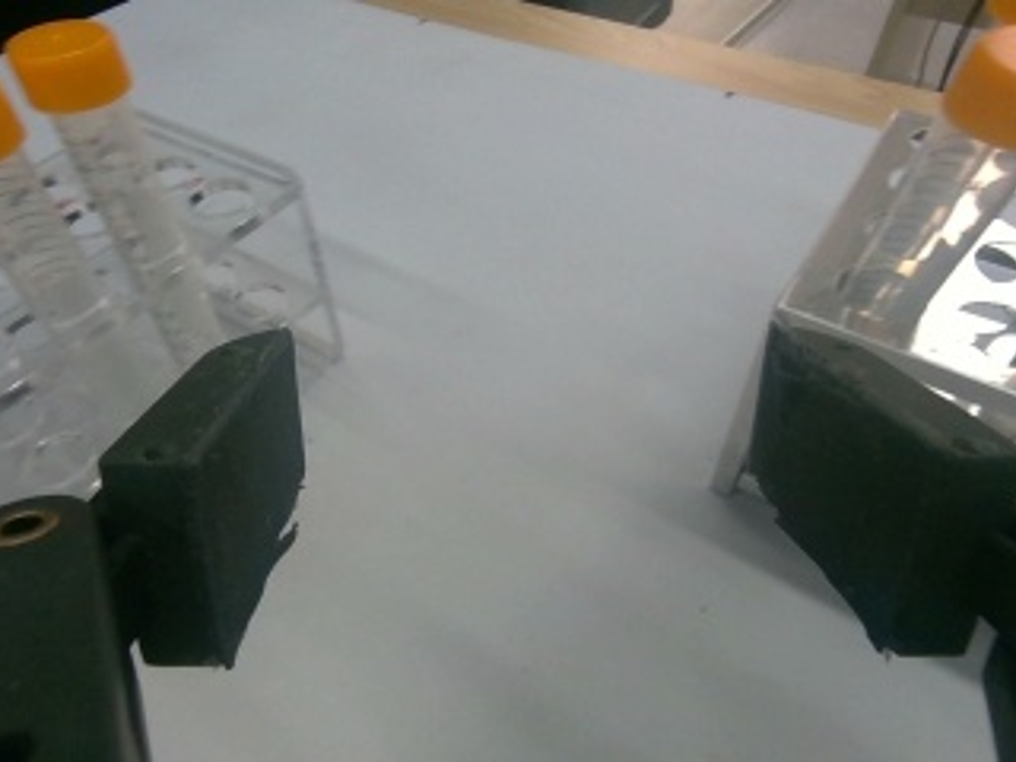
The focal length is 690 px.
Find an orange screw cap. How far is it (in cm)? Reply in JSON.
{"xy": [65, 55], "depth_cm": 13.3}
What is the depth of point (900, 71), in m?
1.33
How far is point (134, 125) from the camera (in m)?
0.15
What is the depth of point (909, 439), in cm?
7.3
